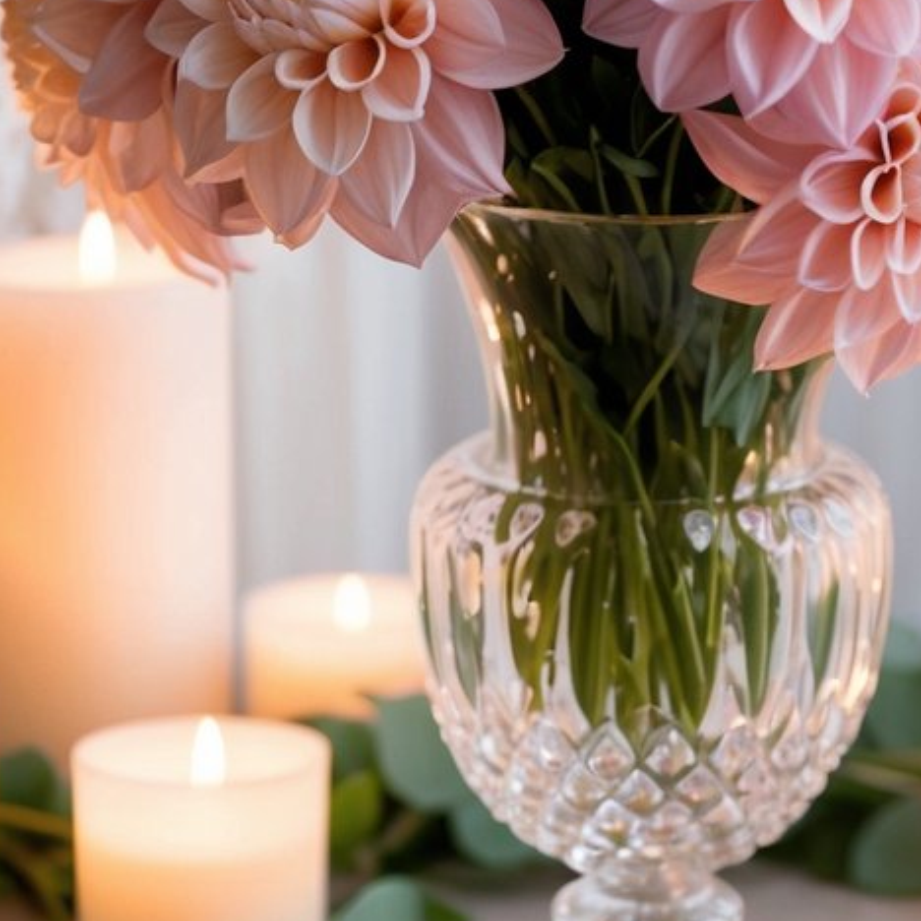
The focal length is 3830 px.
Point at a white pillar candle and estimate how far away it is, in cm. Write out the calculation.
Location: (97, 487)
Edges: (89, 223), (107, 721)
Size in the image = √((107 - 89)² + (721 - 223)²) = 498 px
True size ≈ 18.2 cm
Depth = focal length · true size / size in the image = 3830 · 18.2 / 498 = 140.0 cm
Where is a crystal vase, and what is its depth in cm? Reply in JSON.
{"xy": [644, 658], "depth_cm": 113.6}
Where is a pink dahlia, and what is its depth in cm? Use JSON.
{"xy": [357, 18], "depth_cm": 100.2}
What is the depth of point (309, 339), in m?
1.569
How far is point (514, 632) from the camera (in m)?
1.155
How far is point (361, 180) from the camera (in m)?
1.011
